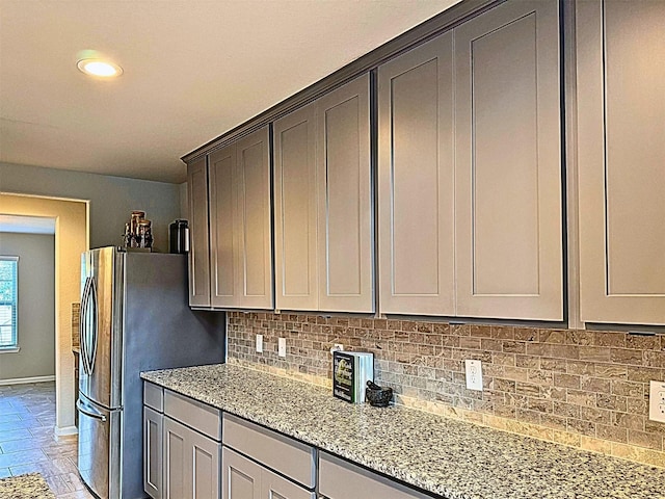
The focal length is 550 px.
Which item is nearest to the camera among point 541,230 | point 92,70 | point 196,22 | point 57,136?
point 541,230

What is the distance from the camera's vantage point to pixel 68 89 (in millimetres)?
2629

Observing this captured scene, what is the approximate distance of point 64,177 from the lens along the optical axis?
4.32 m

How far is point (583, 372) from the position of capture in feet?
6.02

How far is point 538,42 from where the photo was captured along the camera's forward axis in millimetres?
1626

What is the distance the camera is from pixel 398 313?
84.2 inches

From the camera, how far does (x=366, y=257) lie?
229 centimetres

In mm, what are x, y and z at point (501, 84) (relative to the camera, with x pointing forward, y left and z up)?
(1739, -537, 524)

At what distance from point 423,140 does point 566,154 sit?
0.58m

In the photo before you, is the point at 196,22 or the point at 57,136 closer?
the point at 196,22

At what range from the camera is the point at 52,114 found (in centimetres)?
300

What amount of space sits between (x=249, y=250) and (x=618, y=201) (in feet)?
7.02

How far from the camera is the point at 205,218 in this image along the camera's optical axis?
369cm

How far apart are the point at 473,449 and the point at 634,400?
53 cm

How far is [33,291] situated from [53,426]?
373cm

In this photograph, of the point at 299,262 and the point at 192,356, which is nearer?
the point at 299,262

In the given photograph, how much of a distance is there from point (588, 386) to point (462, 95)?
3.48 ft

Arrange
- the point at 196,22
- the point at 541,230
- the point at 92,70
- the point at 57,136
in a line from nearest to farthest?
the point at 541,230, the point at 196,22, the point at 92,70, the point at 57,136

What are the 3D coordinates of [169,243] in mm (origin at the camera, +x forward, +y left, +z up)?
(4586, 1363, 48)

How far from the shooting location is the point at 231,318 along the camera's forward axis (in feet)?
13.3

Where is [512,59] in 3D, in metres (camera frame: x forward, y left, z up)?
(1.71, -0.56, 0.59)

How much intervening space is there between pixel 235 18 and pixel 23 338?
8.48m
